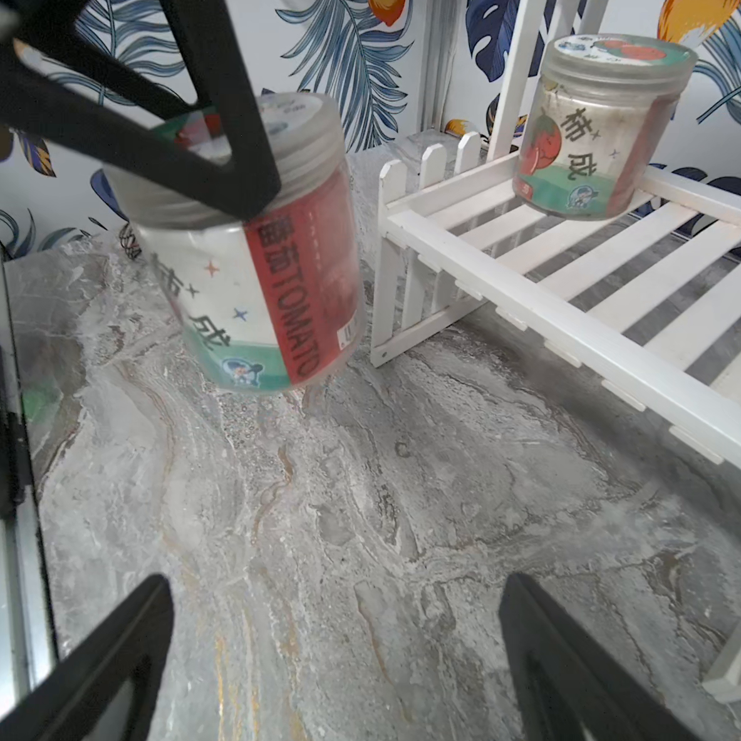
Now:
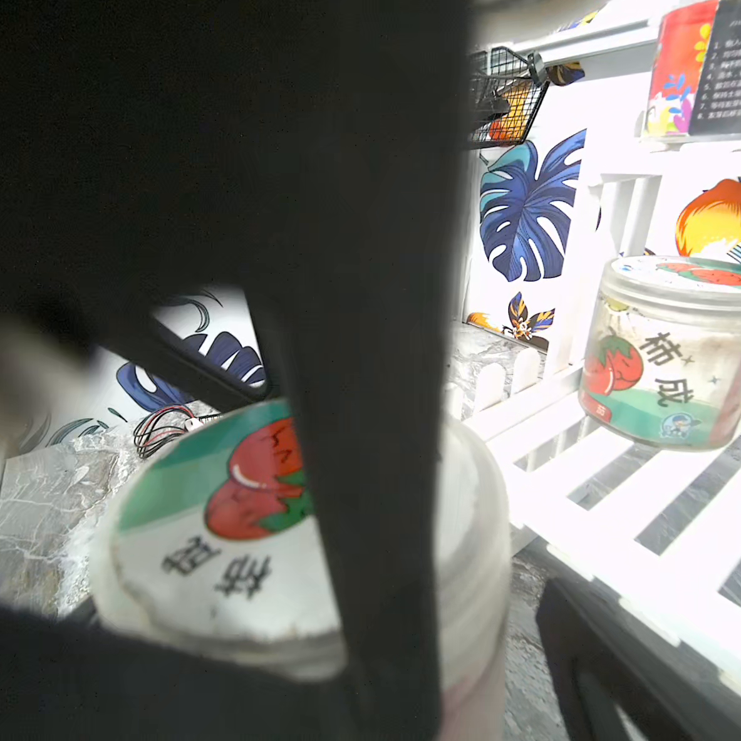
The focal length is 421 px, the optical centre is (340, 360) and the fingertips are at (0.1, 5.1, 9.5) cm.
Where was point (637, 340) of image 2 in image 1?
[560, 117]
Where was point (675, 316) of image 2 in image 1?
[591, 91]
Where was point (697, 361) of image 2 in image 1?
[602, 135]
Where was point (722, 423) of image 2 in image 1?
[617, 195]
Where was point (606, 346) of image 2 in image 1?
[537, 127]
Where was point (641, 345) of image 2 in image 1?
[562, 122]
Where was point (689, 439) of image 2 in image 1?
[588, 209]
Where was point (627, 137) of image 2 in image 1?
out of view
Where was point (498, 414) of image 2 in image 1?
[440, 192]
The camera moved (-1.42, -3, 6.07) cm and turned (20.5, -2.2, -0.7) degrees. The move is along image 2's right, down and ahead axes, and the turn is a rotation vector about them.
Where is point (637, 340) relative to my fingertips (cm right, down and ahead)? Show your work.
Match in image 1: (560, 117)
Lens distortion: small
Without the rotation = (560, 117) rotated by (-20.5, 2.2, 0.7) degrees = (554, 289)
Shift in x = 554 - 637 = -83 px
Pixels from centre = 554 - 340 = 214 px
Depth = (focal length * move right - pixels from centre * move ahead) / shift = (421 * (-1.42) - 214 * 6.07) / (-83) = (-597.82 - 1298.98) / (-83) = -1896.8 / (-83) = 22.9 cm
Right of the camera = (x - centre x) * depth / focal length = (637 - 340) * 22.9 / 421 = 16.2 cm
Down from the camera = (y - centre y) * depth / focal length = (340 - 360) * 22.9 / 421 = -1.1 cm
From the fingertips = (right, down, depth) - fingertips = (16.2, -1.1, 22.9) - (0.1, 5.1, 9.5) = (16.1, -6.2, 13.4) cm
Would the fingertips close on that exact spot? no
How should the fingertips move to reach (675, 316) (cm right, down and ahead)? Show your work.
Match in image 1: (591, 91)
Lens distortion: small
Without the rotation = (591, 91) rotated by (-20.5, 2.2, 0.7) degrees = (578, 269)
Shift in x = 578 - 675 = -97 px
Pixels from centre = 578 - 340 = 238 px
Depth = (focal length * move right - pixels from centre * move ahead) / shift = (421 * (-1.42) - 238 * 6.07) / (-97) = (-597.82 - 1444.66) / (-97) = -2042.48 / (-97) = 21.1 cm
Right of the camera: about 16.9 cm
Down from the camera: about -2.0 cm
From the fingertips = (right, down, depth) - fingertips = (16.9, -2.0, 21.1) - (0.1, 5.1, 9.5) = (16.8, -7.1, 11.6) cm
Would the fingertips close on that exact spot? no
